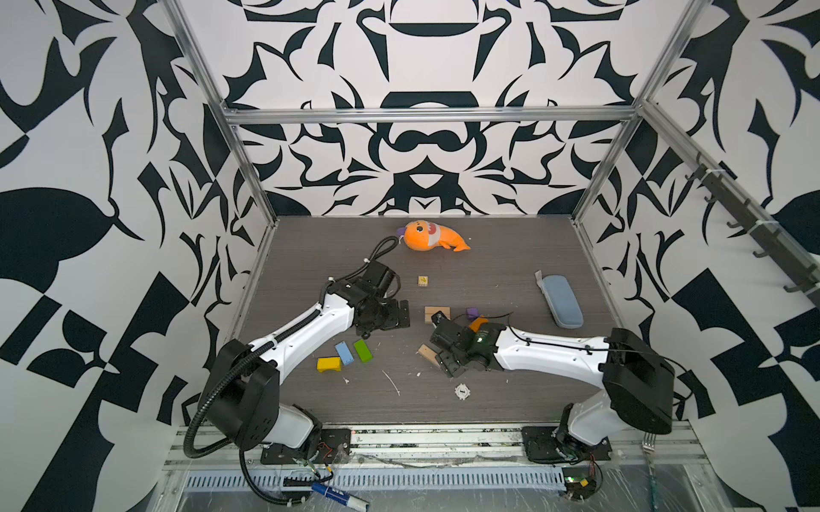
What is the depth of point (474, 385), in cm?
84.6
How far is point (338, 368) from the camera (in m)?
0.851
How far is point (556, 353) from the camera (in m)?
0.510
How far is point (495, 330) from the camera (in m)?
0.610
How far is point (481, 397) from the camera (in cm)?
82.3
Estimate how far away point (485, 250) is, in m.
1.125
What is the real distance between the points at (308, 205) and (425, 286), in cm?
56.3
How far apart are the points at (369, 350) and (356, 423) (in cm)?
18.2
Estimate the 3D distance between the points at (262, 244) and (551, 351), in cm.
107.4
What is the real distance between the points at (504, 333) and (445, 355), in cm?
21.5
